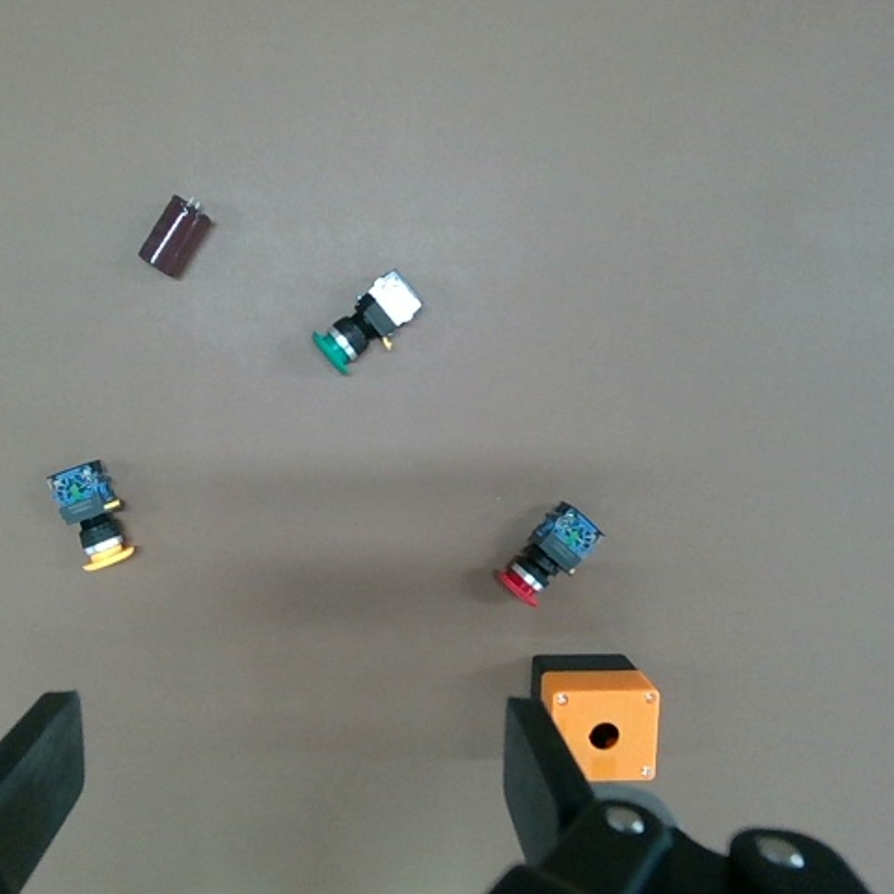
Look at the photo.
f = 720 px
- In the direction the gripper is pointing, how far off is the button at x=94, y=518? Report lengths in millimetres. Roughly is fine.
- roughly 373 mm
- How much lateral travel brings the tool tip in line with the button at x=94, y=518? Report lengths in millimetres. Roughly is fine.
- 175 mm to the left
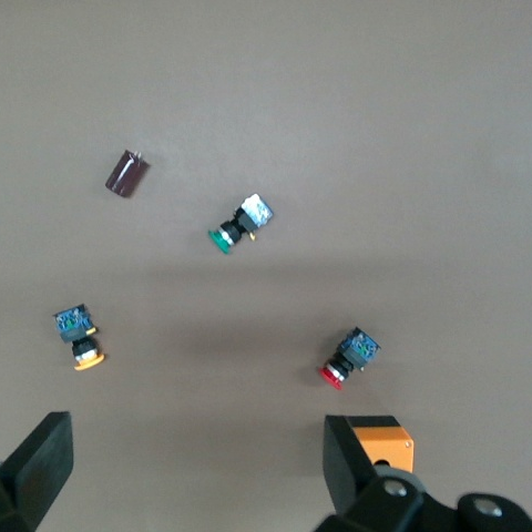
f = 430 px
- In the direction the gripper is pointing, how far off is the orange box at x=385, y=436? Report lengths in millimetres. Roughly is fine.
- roughly 346 mm
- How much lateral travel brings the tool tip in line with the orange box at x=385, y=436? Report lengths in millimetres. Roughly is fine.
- 207 mm to the right
